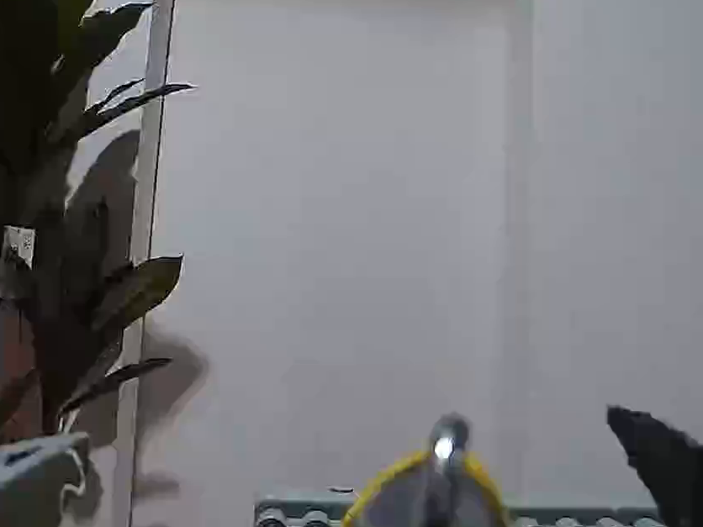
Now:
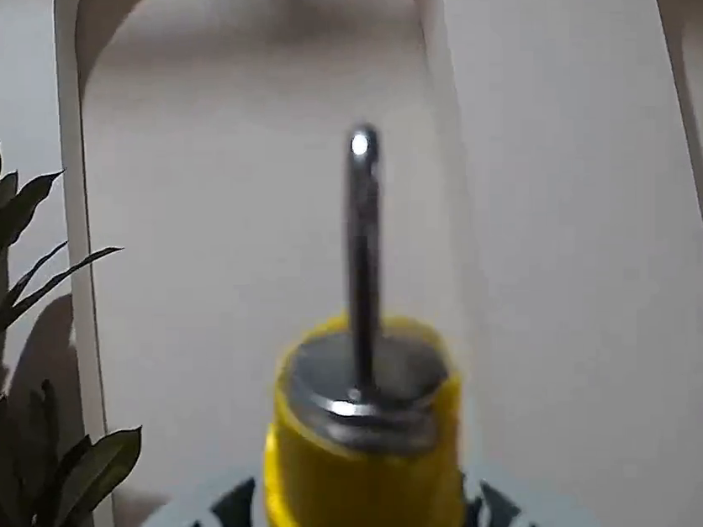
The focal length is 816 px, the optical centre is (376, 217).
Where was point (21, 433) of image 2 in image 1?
[73, 240]
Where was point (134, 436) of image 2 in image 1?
[173, 264]
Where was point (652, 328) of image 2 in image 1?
[683, 268]
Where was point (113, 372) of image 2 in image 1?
[164, 221]
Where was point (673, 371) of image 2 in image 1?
[697, 314]
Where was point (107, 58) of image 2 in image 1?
out of view
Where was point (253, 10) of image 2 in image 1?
out of view
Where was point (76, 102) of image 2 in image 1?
out of view
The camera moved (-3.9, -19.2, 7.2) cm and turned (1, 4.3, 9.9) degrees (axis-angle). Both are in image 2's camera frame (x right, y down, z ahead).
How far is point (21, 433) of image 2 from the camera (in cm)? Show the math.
In image 1: (73, 240)
Lens distortion: too large to triangulate
Depth by eye ≈ 141.1 cm
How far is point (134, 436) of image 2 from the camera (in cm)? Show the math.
In image 1: (173, 264)
Lens distortion: small
Corrected for the turn = (173, 264) rotated by (-1, -4.3, -9.9) degrees = (119, 320)
Parallax in y = 320 − 436 = -116 px
Pixels from centre = 320 − 217 = 103 px
Depth = (focal length × move down − pixels from centre × move ahead) / parallax = (816 × (-19.2) − 103 × 7.2) / (-116) = (-15667.2 − 741.6) / (-116) = -16408.8 / (-116) = 141.5 cm
